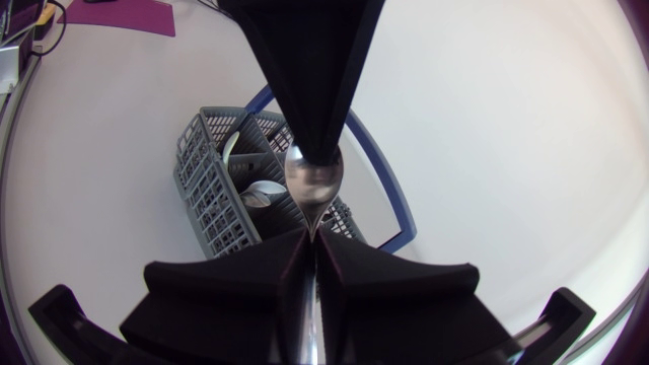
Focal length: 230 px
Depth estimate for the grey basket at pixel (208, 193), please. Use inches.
8 inches.
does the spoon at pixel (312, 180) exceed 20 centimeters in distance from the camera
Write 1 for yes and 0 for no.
0
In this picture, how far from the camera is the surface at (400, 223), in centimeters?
18 centimeters.
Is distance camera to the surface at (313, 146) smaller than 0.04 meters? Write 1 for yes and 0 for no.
0
